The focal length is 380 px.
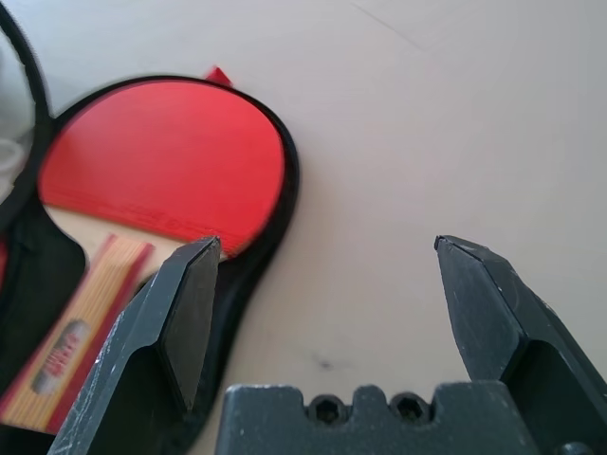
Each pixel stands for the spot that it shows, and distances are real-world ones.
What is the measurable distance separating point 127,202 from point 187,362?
17.0cm

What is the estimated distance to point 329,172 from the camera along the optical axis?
29.7 cm

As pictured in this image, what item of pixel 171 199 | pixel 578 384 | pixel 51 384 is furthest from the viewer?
pixel 171 199

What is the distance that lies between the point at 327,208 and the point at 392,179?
6.7 centimetres

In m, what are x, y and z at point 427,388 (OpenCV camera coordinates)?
(0.074, 0.092, 0.212)

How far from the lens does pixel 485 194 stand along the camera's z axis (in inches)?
12.39

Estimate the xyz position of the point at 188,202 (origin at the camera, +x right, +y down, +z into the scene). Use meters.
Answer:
(-0.071, -0.016, 0.240)

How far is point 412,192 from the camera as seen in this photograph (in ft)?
0.984

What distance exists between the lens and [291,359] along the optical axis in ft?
0.677

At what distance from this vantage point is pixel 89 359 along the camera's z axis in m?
0.174

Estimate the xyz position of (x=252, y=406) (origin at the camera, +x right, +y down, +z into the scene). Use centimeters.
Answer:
(-0.7, 2.9, 6.0)

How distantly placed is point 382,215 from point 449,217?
0.056 meters

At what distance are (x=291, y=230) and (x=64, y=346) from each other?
0.145 m

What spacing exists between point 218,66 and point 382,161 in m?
0.172

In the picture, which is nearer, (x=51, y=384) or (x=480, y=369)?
(x=480, y=369)

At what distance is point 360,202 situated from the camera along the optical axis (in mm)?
285

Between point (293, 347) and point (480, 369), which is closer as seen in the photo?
point (480, 369)

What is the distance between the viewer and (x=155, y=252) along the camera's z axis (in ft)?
0.706

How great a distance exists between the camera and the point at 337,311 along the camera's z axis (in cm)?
22.9

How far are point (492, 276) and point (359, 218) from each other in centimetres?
18.5

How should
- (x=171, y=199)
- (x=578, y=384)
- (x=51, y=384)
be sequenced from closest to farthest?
(x=578, y=384) < (x=51, y=384) < (x=171, y=199)

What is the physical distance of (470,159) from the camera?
0.339 m

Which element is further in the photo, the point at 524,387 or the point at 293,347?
the point at 293,347
